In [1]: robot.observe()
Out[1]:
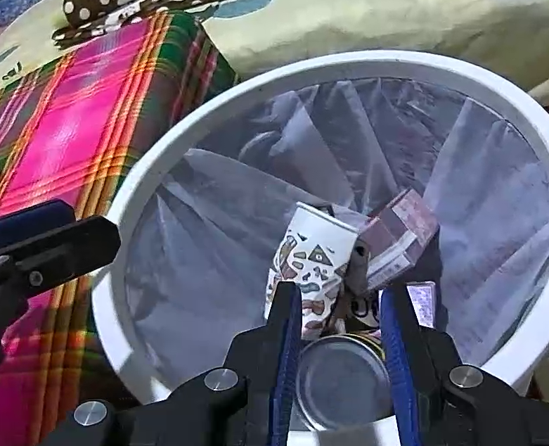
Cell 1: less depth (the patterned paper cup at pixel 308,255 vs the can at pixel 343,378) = can
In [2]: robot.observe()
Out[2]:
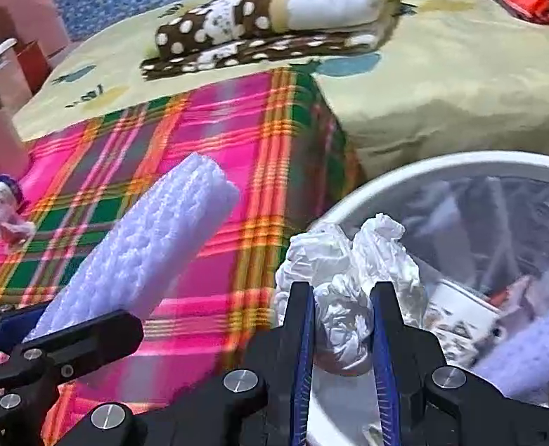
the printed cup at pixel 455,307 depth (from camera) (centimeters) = 27
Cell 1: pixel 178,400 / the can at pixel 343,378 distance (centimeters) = 12
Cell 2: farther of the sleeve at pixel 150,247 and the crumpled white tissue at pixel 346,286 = sleeve
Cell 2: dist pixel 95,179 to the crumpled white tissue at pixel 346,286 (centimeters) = 39
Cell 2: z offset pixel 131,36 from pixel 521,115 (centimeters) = 74
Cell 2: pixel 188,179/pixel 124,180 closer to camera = pixel 188,179
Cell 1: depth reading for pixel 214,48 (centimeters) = 49
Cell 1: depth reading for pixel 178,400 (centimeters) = 8
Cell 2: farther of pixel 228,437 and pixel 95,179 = pixel 95,179
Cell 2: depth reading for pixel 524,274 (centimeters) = 32
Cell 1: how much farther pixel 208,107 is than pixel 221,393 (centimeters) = 20
